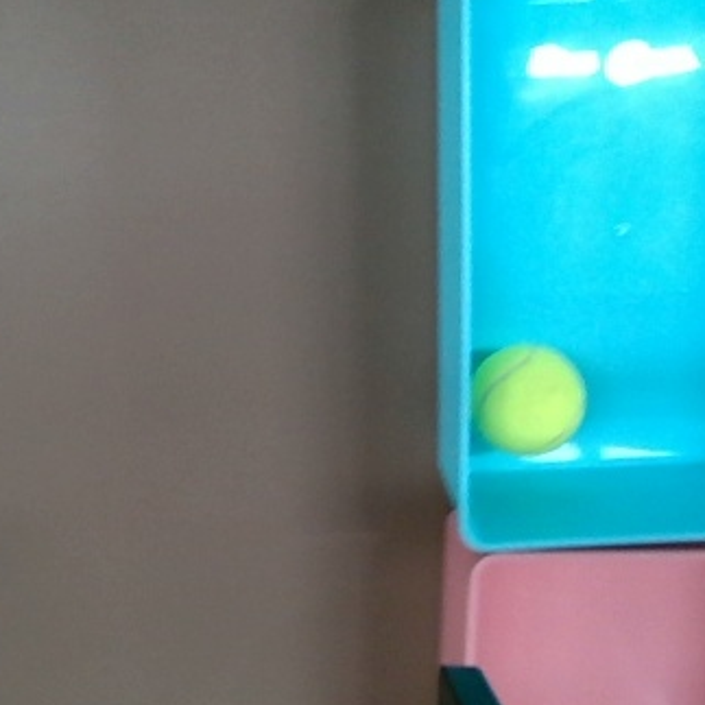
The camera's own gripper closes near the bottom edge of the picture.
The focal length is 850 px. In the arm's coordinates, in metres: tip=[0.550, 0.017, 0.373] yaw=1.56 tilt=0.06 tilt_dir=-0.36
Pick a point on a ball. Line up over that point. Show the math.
Ball: at (527, 400)
Going straight down, the gripper lands at: (241, 367)
Error right in the picture ≈ 0.162 m
Error up in the picture ≈ -0.011 m
Picture right, in the arm's axes = (cos(yaw), sin(yaw)) = (cos(1.56), sin(1.56)) = (0.011, 1.000)
Picture up, in the arm's axes = (-sin(yaw), cos(yaw)) = (-1.000, 0.011)
Move = error right · picture right + error up · picture up = 0.162 · (0.011, 1.000) + (-0.011) · (-1.000, 0.011) = (0.013, 0.162) m
New position = tip + move = (0.550, 0.017) + (0.013, 0.162) = (0.563, 0.179) m
Length of the move = √(0.013² + 0.162²) = 0.163 m
Lined up already (within 0.02 m)? 0.163 ≥ 0.02, so no
